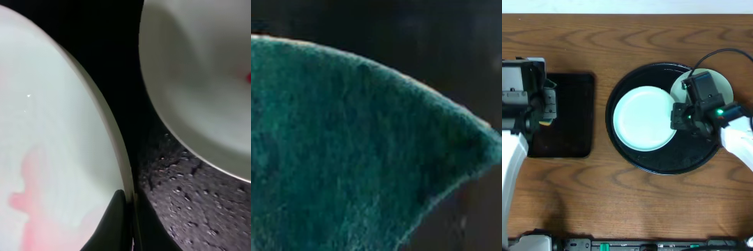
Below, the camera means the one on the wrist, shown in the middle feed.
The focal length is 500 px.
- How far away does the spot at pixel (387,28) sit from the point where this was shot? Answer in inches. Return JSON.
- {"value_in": 11.0}
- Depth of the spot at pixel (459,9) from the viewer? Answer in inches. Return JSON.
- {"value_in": 11.1}
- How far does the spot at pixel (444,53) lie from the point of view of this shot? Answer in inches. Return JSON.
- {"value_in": 11.0}
